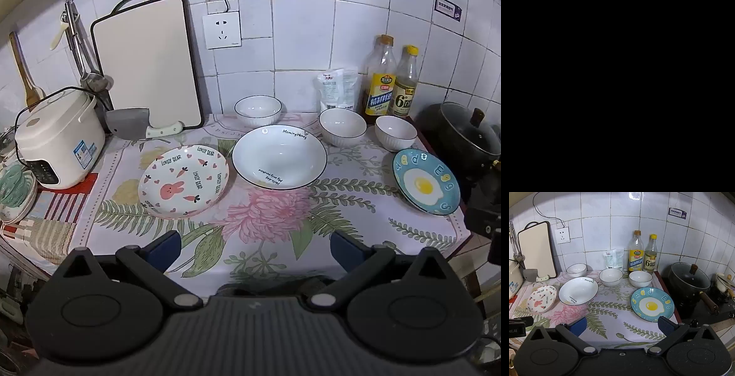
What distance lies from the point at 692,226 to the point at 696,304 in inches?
19.18

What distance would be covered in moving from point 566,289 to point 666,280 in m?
0.636

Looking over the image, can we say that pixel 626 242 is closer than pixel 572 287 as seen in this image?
No

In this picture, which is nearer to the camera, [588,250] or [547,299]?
[547,299]

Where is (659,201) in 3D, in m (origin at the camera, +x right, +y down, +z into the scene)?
(0.196, -0.441, 0.446)

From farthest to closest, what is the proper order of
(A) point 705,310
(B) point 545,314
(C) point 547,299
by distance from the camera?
(A) point 705,310
(C) point 547,299
(B) point 545,314

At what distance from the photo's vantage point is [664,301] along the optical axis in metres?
0.499

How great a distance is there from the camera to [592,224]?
0.521 m

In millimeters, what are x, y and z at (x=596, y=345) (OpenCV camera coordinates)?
(-91, 214, 341)

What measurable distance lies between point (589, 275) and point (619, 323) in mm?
374

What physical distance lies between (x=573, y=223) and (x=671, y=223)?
54.5cm

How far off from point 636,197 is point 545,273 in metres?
0.704

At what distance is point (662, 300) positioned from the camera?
50.5 cm

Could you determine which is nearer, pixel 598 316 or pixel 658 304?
pixel 598 316

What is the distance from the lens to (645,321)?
425mm

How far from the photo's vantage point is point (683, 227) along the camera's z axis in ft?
1.745

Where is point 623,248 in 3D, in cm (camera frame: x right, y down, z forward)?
(0.7, -20.2, 61.6)

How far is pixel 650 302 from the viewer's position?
49.8 centimetres

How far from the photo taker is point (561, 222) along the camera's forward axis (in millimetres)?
482

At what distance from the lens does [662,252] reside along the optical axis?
25.36 inches

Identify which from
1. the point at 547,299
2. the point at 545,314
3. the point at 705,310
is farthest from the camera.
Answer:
the point at 705,310

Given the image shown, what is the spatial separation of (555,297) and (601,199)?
0.543m

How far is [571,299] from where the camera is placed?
0.495 metres
